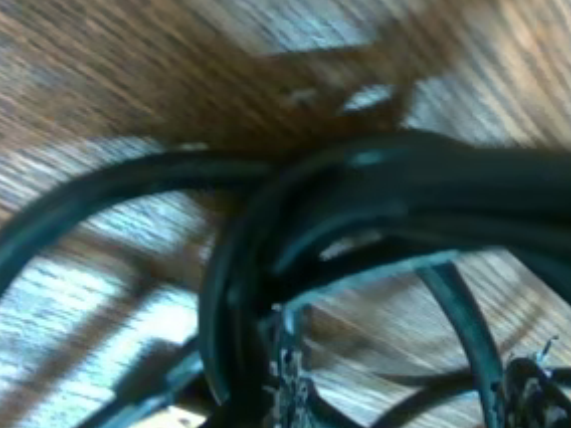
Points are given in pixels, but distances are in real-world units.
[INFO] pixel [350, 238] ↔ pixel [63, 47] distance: 0.05 meters
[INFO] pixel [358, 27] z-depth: 0.10 meters
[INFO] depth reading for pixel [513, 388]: 0.09 meters
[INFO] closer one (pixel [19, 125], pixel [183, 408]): pixel [19, 125]
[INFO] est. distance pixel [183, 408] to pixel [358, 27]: 0.08 meters
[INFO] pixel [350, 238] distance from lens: 0.10 meters
